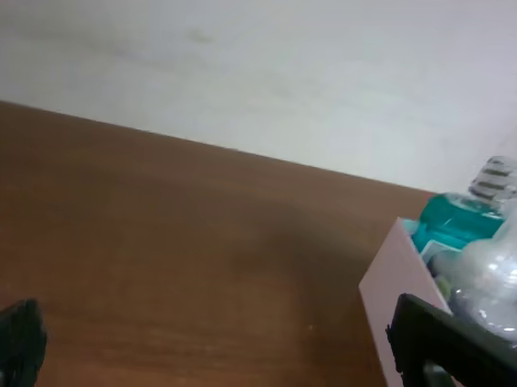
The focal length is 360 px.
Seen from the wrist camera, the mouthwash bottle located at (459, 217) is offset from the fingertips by 20.0 cm to the right.
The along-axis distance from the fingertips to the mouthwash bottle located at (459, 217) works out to 18.7 cm.
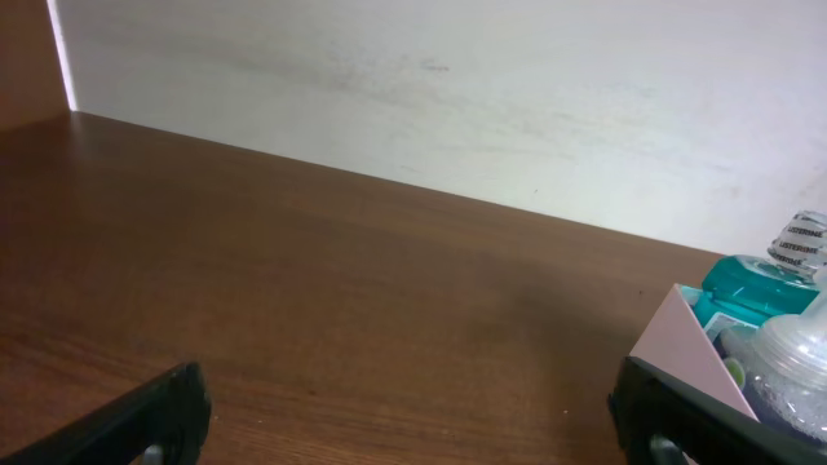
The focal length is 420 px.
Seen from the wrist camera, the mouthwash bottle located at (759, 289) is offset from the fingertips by 23.4 cm to the right.
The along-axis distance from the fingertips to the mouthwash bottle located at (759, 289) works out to 16.6 cm.
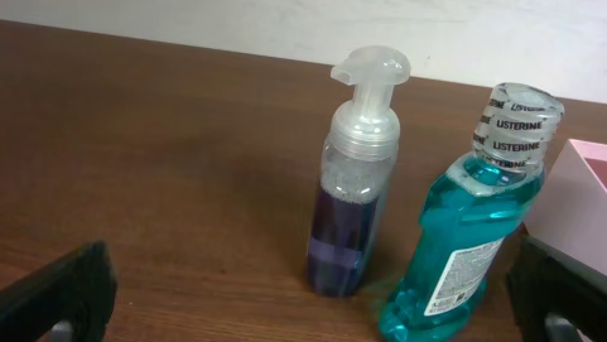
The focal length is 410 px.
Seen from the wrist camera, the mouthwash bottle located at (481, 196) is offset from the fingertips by 7.9 cm to the right.
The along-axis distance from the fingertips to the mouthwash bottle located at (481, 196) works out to 8.6 cm.
